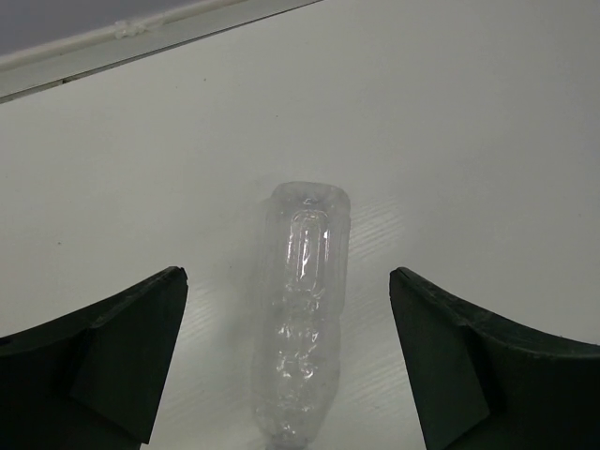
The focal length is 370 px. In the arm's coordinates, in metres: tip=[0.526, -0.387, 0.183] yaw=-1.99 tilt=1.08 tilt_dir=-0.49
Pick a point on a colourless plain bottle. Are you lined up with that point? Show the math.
Colourless plain bottle: at (301, 290)
Spot straight below the gripper: (274, 281)
Error right in the image ≈ 0.018 m
Error up in the image ≈ -0.006 m
Image right, in the arm's axes = (cos(yaw), sin(yaw)) = (cos(-1.99), sin(-1.99)) = (-0.407, -0.913)
Image up, in the arm's axes = (-sin(yaw), cos(yaw)) = (0.913, -0.407)
Move = error right × image right + error up × image up = 0.018 × (-0.407, -0.913) + (-0.006) × (0.913, -0.407) = (-0.013, -0.014) m
Goal = tip + move = (0.526, -0.387) + (-0.013, -0.014) = (0.513, -0.401) m
Length of the move = √((-0.013)² + (-0.014)²) = 0.019 m
Lined up (within 0.02 m)? 0.019 < 0.02, so yes
